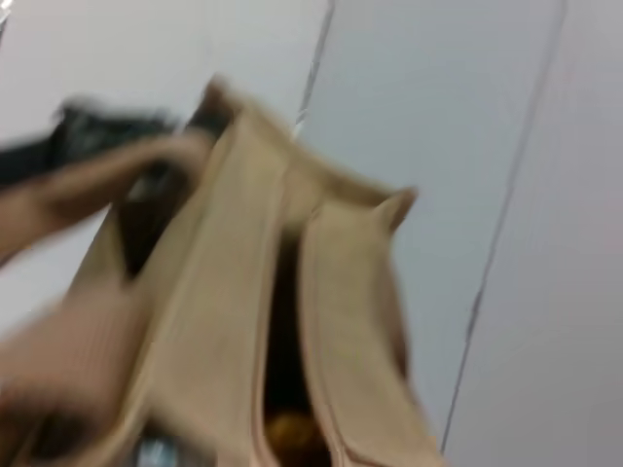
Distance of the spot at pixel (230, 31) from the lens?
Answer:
81.0 cm
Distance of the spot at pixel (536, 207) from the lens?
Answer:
54.9 cm
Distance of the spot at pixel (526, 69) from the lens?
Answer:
58.8 cm
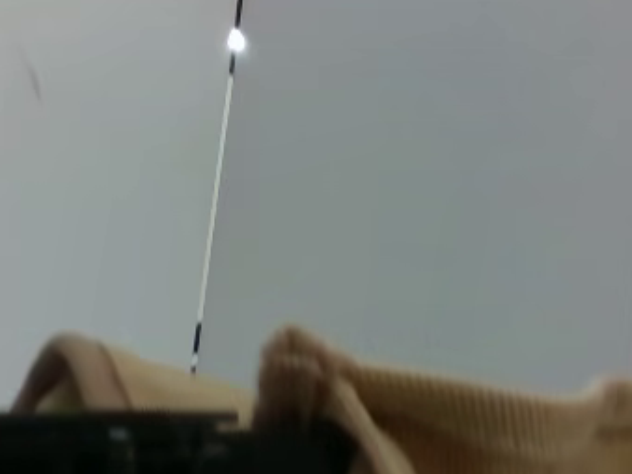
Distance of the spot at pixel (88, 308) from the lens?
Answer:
84.4 cm
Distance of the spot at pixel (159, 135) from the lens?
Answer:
88.5 cm
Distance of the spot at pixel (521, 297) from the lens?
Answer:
67.3 cm
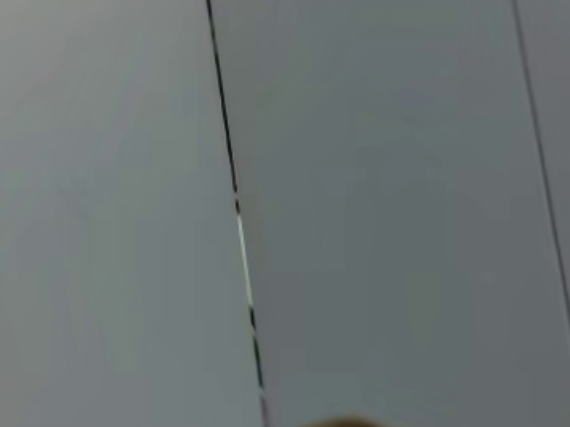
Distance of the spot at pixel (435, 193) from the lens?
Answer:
76.1 cm
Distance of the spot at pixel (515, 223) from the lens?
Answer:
69.6 cm
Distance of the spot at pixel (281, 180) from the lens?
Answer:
93.4 cm
